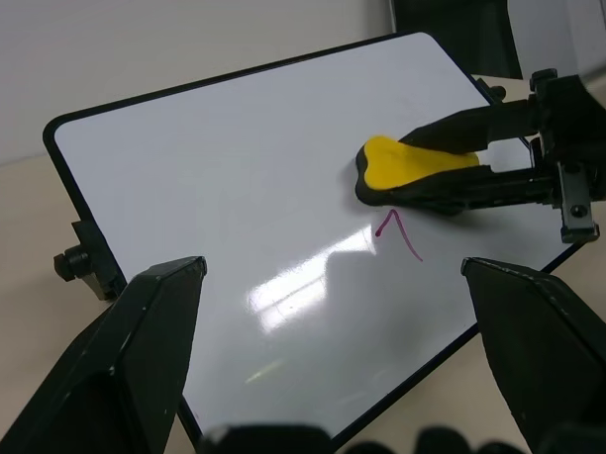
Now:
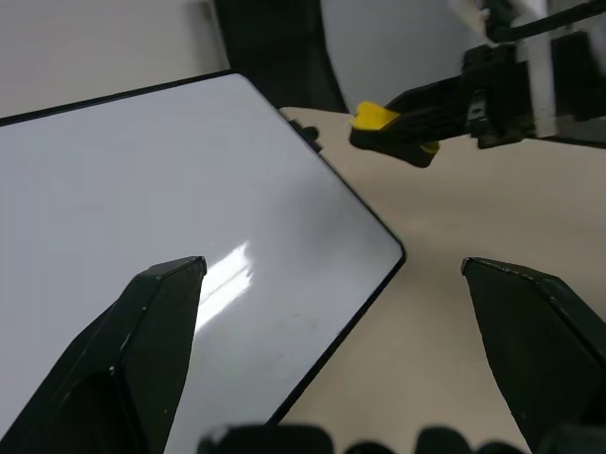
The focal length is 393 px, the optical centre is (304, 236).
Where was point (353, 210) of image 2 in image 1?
hidden
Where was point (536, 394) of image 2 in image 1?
on the gripper
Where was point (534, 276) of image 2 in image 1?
on the gripper
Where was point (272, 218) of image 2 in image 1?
hidden
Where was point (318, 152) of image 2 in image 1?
hidden
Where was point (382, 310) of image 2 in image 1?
hidden
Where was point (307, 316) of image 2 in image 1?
hidden
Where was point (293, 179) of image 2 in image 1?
hidden
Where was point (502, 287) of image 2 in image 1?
on the gripper
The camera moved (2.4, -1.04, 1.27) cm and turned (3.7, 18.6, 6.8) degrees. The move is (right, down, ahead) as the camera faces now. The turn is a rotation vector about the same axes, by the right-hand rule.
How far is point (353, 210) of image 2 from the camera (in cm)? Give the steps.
In image 1: hidden, so can't triangulate
Estimated depth ≈ 31.2 cm
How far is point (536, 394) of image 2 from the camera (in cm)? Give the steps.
In image 1: it moves with the camera, so can't triangulate
Estimated depth ≈ 7.2 cm
